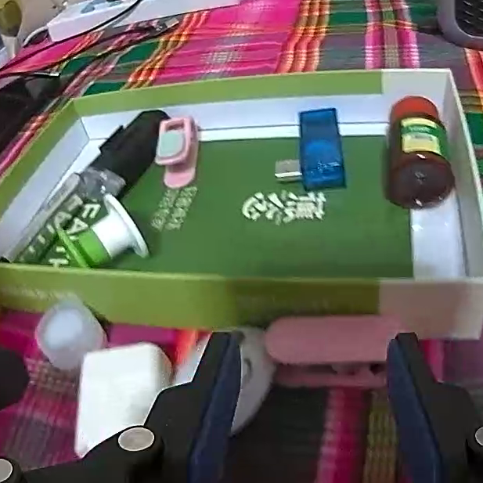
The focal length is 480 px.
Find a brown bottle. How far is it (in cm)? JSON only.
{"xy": [419, 171], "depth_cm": 20.2}
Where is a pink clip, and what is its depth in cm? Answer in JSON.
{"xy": [179, 136], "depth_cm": 24.8}
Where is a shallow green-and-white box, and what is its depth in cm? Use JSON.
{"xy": [445, 299], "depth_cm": 15.3}
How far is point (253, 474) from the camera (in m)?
0.143
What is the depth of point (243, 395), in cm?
14.4
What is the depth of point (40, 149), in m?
0.255
